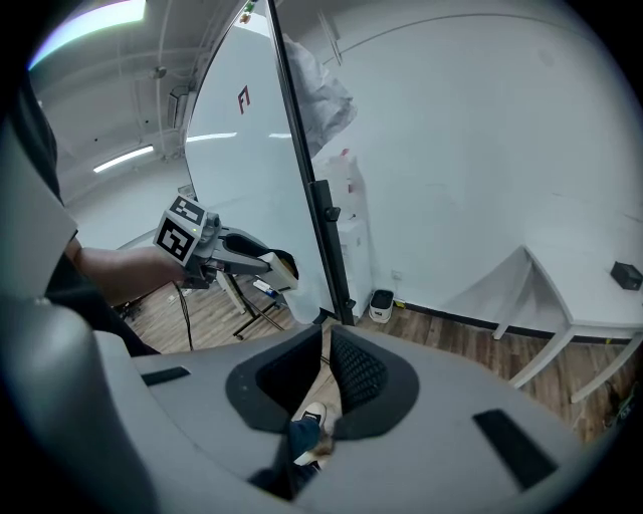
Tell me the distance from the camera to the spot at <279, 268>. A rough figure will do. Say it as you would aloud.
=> Two hundred ninety-four millimetres.
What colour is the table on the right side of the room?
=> White
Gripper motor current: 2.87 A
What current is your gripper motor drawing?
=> Your gripper motor is drawing 2.87 A.
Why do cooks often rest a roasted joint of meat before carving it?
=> Resting lets the juices settle so that less of them runs out when the meat is cut.
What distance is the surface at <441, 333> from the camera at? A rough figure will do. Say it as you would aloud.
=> Nine hundred sixty-five millimetres.
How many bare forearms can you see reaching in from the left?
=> You can see one bare forearm.
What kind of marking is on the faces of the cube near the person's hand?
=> Black-and-white square markers
